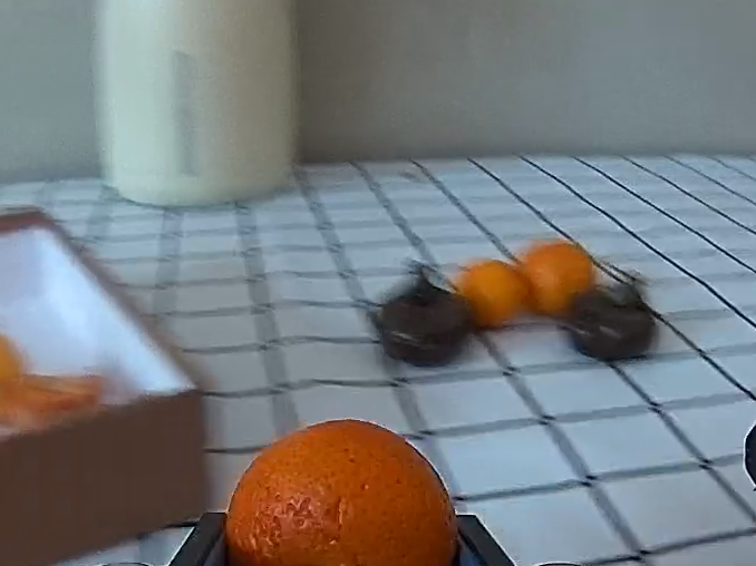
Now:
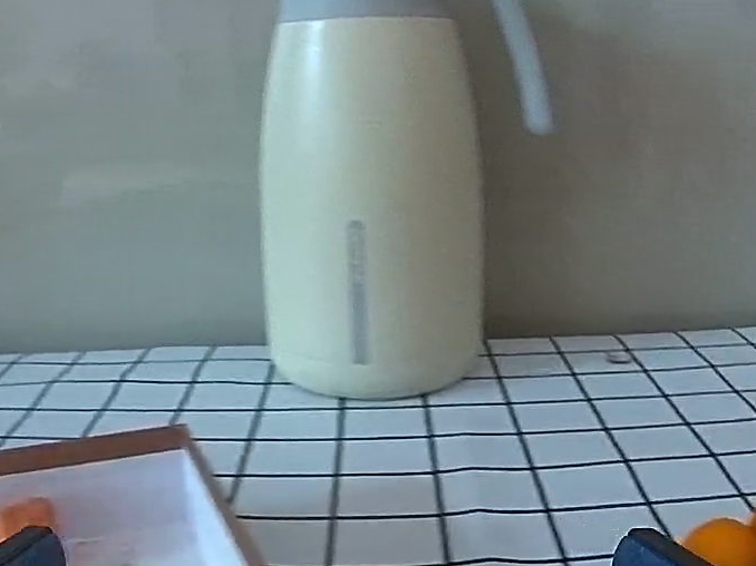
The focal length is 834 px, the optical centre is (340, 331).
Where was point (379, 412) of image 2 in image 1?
[204, 215]
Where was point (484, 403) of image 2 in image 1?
[295, 207]
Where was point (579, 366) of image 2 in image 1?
[379, 180]
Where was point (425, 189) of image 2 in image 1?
[240, 25]
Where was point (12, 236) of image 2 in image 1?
out of view
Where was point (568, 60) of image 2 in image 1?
out of view
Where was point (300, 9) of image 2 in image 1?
out of view
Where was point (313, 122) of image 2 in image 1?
out of view
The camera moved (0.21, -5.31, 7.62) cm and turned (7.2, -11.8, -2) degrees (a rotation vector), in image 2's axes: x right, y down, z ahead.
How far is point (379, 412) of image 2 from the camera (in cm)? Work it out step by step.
Same point in image 1: (204, 215)
Lens distortion: small
With the camera's turn undone = (204, 215) rotated by (-7.2, 11.8, 2) degrees = (380, 320)
Disparity in y = 320 - 412 = -92 px
Pixels from centre = 320 - 331 = -11 px
Depth = (focal length * move down - pixels from centre * move ahead) / disparity = (834 * (-5.31) - (-11) * 7.62) / (-92) = (-4428.54 - (-83.82)) / (-92) = -4344.72 / (-92) = 47.2 cm
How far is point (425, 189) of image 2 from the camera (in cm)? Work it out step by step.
Same point in image 1: (240, 25)
Lens distortion: too large to triangulate
Depth ~ 45.2 cm
